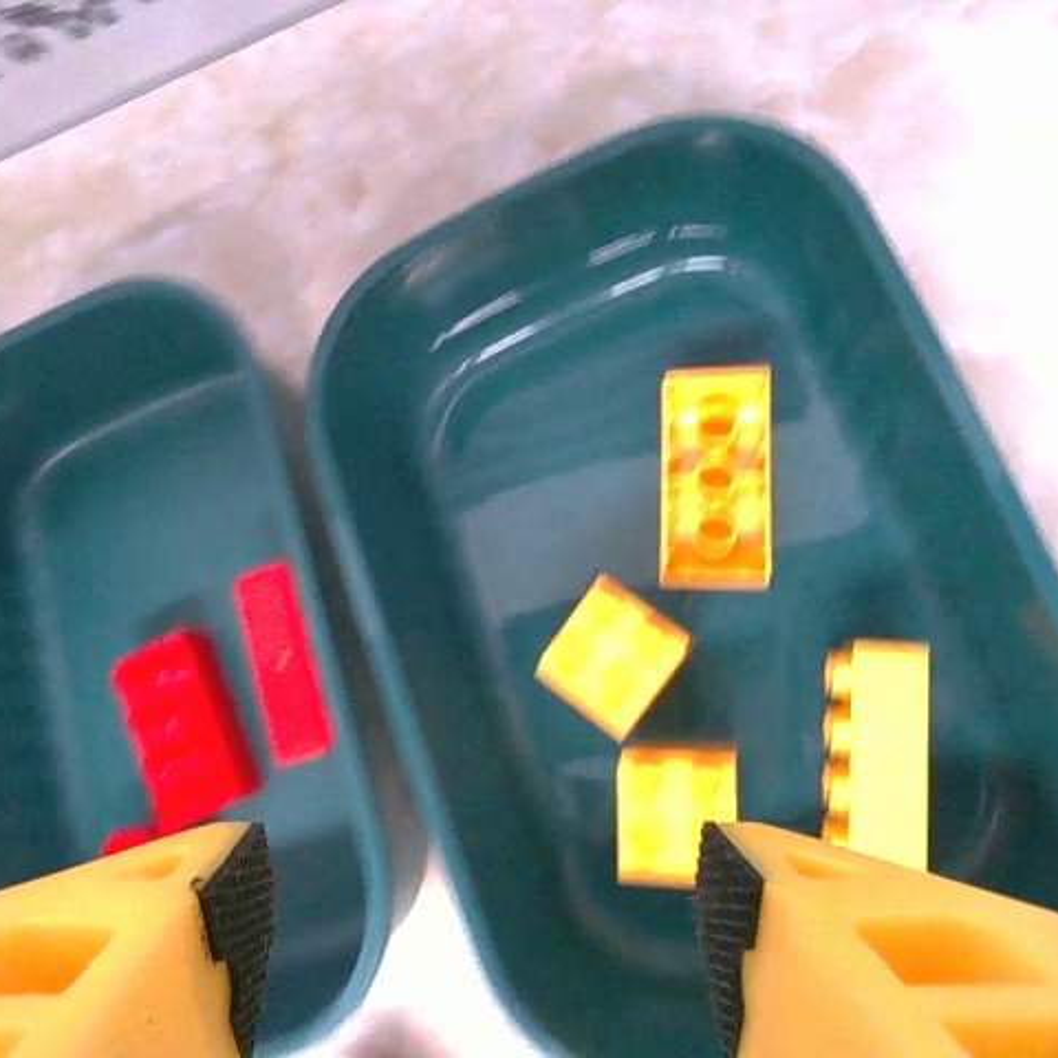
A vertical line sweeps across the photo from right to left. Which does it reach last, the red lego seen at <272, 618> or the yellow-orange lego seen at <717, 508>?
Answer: the red lego
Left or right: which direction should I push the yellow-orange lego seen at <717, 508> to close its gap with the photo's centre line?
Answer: left
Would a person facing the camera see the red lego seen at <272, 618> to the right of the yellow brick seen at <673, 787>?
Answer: yes
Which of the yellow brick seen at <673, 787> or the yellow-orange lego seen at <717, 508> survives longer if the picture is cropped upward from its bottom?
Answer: the yellow-orange lego
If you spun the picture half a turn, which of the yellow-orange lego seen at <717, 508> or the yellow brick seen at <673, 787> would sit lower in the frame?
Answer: the yellow-orange lego
